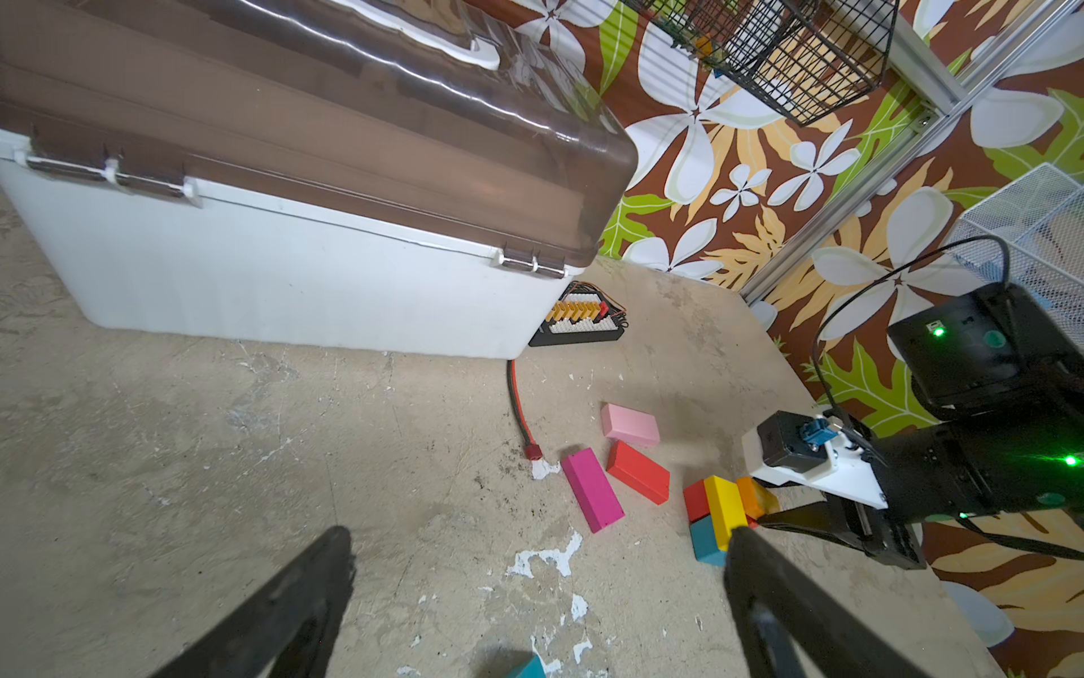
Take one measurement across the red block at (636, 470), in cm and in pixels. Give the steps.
True size ≈ 6.5 cm
Edge pixels: (610, 454), (668, 491)
Size in the image = √((668 - 610)² + (491 - 454)²) = 69 px
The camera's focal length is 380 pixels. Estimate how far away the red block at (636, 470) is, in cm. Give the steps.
Depth = focal length × true size / size in the image = 380 × 6.5 / 69 = 35.8 cm
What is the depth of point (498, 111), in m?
0.204
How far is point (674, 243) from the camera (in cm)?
68.7
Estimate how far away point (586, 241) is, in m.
0.284
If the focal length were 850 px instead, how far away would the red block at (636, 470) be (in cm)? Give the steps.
Depth = focal length × true size / size in the image = 850 × 6.5 / 69 = 80.1 cm
